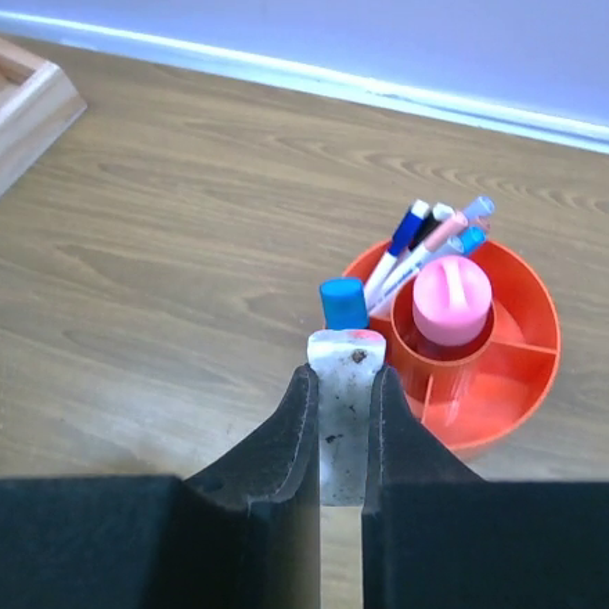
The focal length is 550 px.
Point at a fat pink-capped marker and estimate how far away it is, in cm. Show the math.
Pixel: (450, 289)
Edges: (452, 256), (452, 345)
Size in pixels = 345 - 256 = 89 px
Actual size ≈ 5.0 cm
Depth = focal length * actual size / size in pixels = 550 * 5.0 / 89 = 30.9 cm
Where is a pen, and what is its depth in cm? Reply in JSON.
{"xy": [411, 223], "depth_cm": 35.3}
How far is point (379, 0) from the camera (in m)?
0.482
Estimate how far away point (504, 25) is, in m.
0.468
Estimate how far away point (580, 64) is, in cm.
47.9
